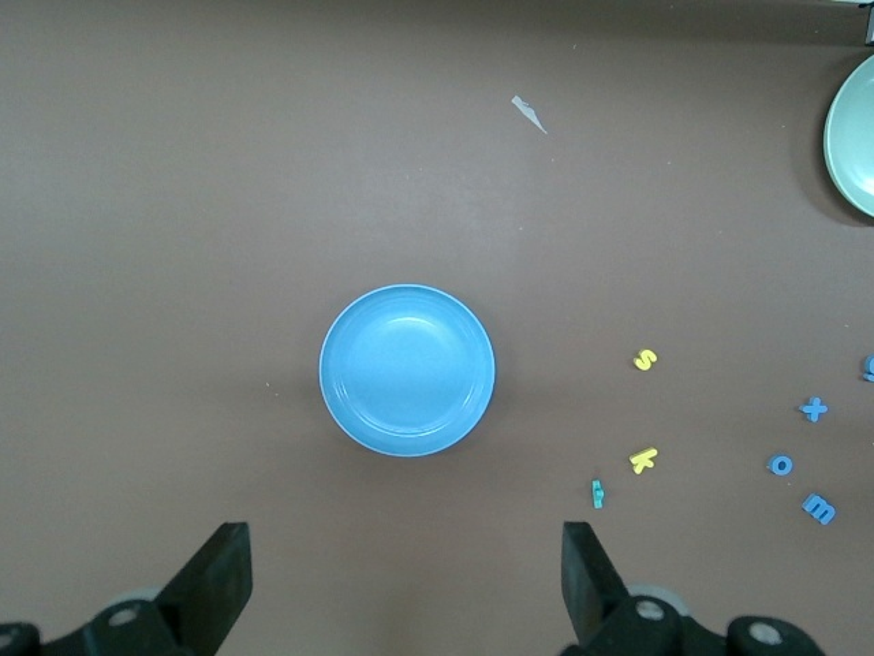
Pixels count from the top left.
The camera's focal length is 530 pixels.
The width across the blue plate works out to 20 cm.
